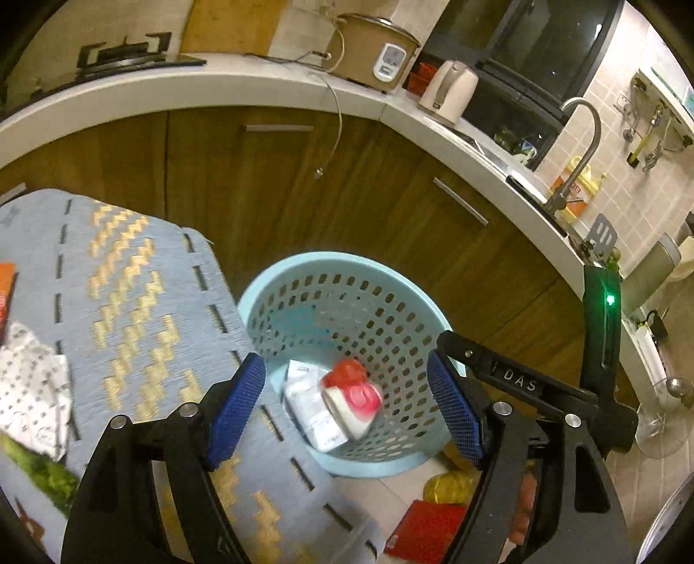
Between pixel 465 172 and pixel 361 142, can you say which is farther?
pixel 361 142

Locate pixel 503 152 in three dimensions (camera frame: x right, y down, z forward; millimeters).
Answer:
(604, -523, 802)

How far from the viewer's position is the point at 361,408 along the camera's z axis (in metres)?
0.383

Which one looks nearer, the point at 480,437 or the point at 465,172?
the point at 480,437

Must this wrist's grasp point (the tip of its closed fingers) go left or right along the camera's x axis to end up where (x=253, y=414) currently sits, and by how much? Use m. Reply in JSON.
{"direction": "left", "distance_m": 0.056}

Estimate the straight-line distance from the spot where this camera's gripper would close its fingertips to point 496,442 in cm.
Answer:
8.4

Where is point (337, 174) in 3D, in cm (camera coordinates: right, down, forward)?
(-2.2, -27.7, 61.1)

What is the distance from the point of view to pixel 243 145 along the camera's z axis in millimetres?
378

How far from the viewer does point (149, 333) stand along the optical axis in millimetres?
133

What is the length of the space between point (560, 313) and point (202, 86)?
709 mm

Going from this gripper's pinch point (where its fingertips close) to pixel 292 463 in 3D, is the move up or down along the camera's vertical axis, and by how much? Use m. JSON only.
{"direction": "down", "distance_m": 0.073}

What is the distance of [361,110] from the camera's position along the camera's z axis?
1.524 ft

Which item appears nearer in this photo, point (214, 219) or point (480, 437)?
point (480, 437)

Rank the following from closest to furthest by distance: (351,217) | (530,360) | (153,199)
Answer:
(153,199), (530,360), (351,217)

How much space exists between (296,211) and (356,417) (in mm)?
479

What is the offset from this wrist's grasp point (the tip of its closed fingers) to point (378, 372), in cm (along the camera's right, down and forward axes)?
(5.5, 10.8, 30.1)

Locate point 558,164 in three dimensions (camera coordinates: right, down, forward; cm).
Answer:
(76.4, -44.6, 65.8)

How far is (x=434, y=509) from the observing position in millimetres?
635

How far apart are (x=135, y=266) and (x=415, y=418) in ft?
1.131

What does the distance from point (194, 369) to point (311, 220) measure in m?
0.604

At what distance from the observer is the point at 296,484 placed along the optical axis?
5.01 inches

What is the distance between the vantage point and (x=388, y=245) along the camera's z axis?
653mm

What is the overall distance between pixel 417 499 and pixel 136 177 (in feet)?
3.836

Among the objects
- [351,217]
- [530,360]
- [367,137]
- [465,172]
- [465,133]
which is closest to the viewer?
[465,172]

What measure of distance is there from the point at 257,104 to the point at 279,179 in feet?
0.626

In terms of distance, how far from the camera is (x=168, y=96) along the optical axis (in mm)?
212

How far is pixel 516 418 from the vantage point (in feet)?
0.214
